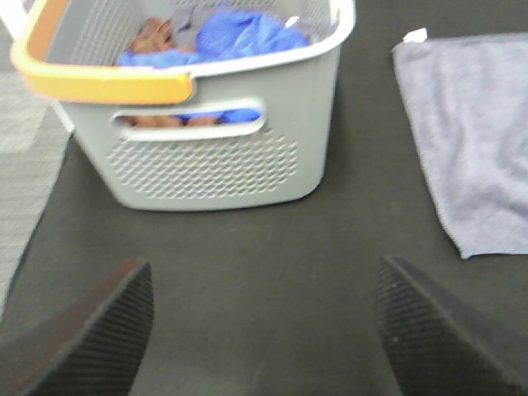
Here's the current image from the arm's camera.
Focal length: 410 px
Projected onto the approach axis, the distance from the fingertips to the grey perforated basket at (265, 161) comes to 250 millimeters.
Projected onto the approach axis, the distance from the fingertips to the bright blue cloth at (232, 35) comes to 430 millimeters.
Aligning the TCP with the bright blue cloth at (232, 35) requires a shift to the left.
